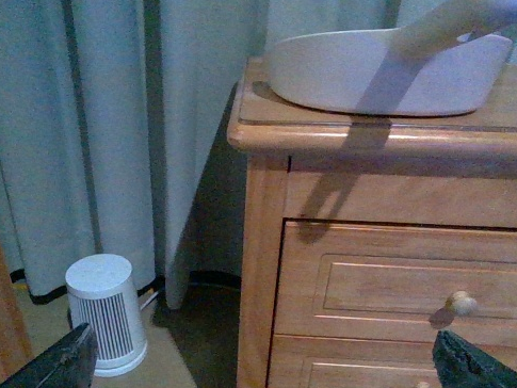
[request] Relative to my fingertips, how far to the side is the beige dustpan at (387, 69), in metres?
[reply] Looks like 0.125 m to the right.
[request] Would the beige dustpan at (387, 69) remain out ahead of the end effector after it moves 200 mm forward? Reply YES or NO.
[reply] YES
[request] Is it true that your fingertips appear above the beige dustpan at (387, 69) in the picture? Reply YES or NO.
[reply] NO.
